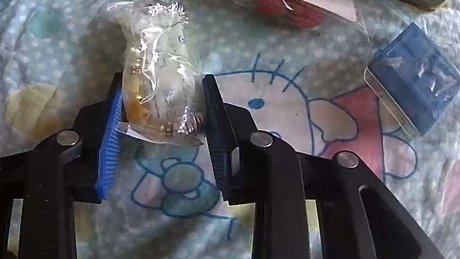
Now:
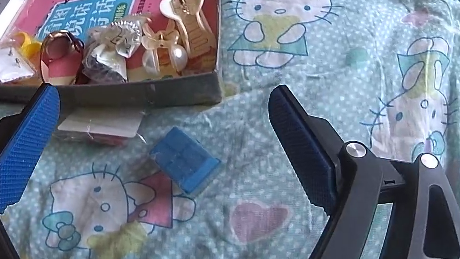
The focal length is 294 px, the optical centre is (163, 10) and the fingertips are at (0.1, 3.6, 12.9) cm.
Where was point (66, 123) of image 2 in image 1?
out of view
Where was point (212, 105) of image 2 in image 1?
[426, 10]
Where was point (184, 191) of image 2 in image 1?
[409, 129]
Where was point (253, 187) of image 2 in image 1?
out of view
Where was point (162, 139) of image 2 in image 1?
[398, 36]
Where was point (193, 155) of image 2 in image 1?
[444, 74]
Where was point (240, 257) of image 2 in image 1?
[433, 233]
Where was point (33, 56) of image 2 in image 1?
out of view
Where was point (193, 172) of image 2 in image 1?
[448, 100]
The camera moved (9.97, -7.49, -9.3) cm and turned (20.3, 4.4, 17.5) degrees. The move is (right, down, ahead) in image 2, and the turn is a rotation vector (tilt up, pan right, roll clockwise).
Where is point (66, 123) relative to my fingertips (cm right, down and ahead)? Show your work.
In image 1: out of view, so can't triangulate
Estimated depth ≈ 22.4 cm
Right of the camera ≈ -8.2 cm
Down from the camera ≈ 9.5 cm
From the fingertips = (right, down, depth) − fingertips = (-8.2, 9.5, 22.4) − (0.1, 3.6, 12.9) = (-8.3, 5.9, 9.5) cm
Between the fingers? no
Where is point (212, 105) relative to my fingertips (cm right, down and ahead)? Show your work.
In image 1: (426, 10)
Lens distortion: too large to triangulate
Estimated depth ≈ 21.7 cm
Right of the camera ≈ 3.8 cm
Down from the camera ≈ 7.3 cm
From the fingertips = (right, down, depth) − fingertips = (3.8, 7.3, 21.7) − (0.1, 3.6, 12.9) = (3.7, 3.7, 8.8) cm
Between the fingers? no
